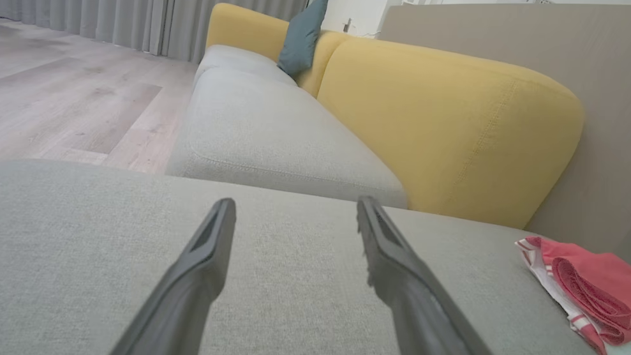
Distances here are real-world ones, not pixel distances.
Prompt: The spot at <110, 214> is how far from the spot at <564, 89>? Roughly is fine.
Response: The estimated distance from the spot at <110, 214> to the spot at <564, 89> is 910 millimetres.

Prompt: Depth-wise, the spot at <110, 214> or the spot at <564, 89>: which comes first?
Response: Measured from the camera, the closer of the spot at <110, 214> and the spot at <564, 89> is the spot at <110, 214>.

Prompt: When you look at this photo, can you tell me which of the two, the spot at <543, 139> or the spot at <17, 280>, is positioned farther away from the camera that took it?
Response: Between the spot at <543, 139> and the spot at <17, 280>, the greater distance from the camera belongs to the spot at <543, 139>.

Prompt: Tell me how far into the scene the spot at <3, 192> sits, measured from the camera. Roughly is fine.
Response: The spot at <3, 192> is at a depth of 300 millimetres.

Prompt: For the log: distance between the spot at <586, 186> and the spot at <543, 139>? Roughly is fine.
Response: The straight-line distance between the spot at <586, 186> and the spot at <543, 139> is 179 millimetres.

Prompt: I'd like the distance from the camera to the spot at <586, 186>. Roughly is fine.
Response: The distance from the camera to the spot at <586, 186> comes out to 759 millimetres.

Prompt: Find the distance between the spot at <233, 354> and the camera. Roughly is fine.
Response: The spot at <233, 354> is at a depth of 219 millimetres.

